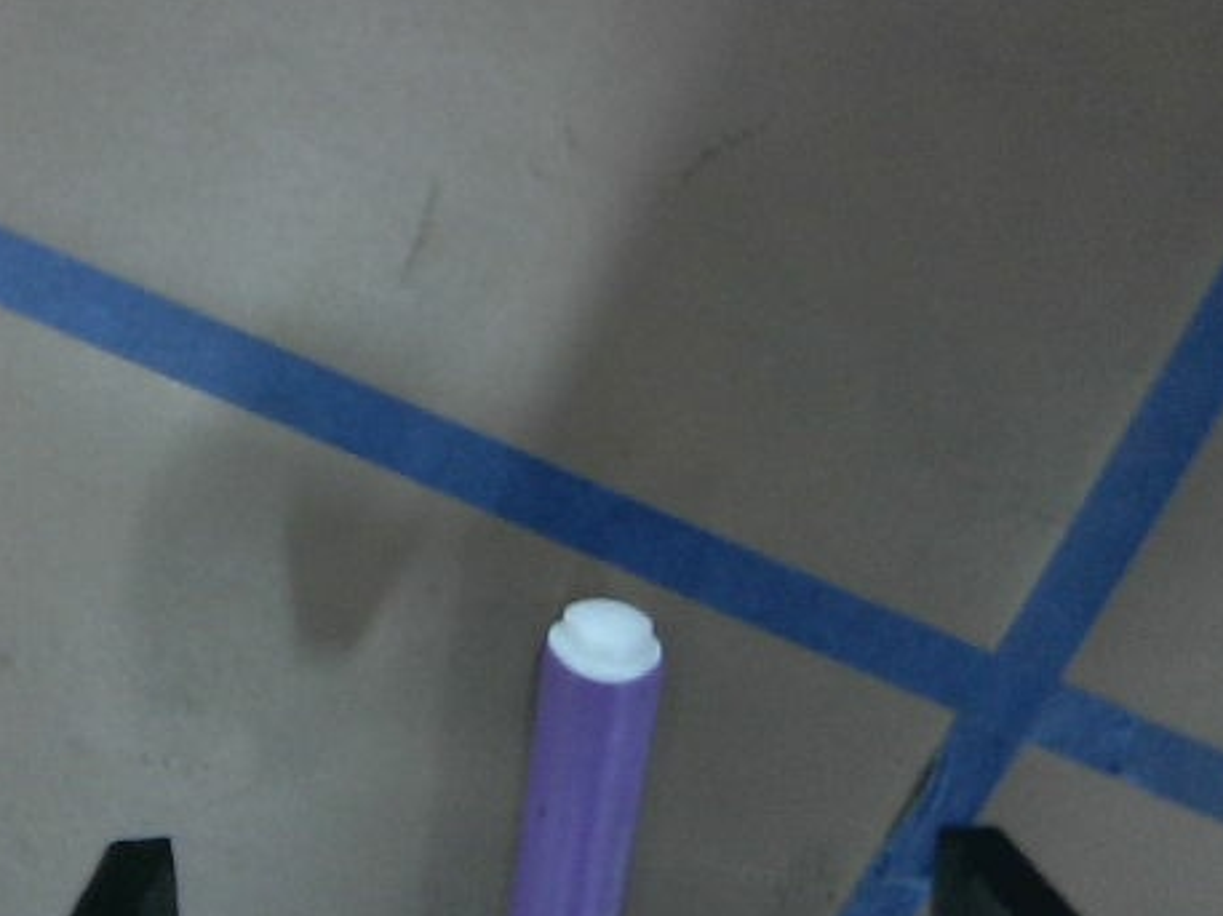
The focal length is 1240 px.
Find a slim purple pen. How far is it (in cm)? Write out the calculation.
Pixel: (583, 839)
Edge pixels: (522, 821), (633, 835)
Apparent size = sqrt((633 - 522)**2 + (835 - 821)**2) = 112 px
Actual size ~ 1.6 cm
Distance = focal length * actual size / apparent size = 1240 * 1.6 / 112 = 17.7 cm
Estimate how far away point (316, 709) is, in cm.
18.0
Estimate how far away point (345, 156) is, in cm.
15.8
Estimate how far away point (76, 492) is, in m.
0.172
